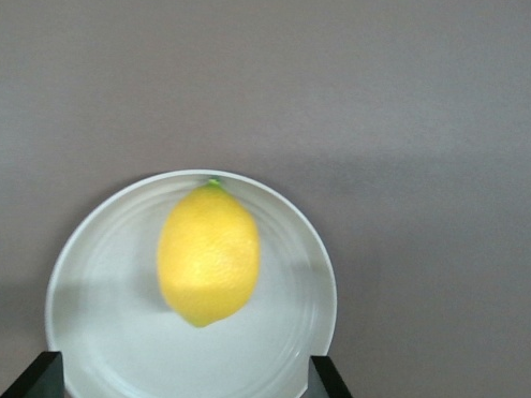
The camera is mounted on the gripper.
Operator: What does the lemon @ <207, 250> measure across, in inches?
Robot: 2.8 in.
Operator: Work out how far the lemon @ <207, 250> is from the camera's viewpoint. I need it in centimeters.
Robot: 23.2 cm.
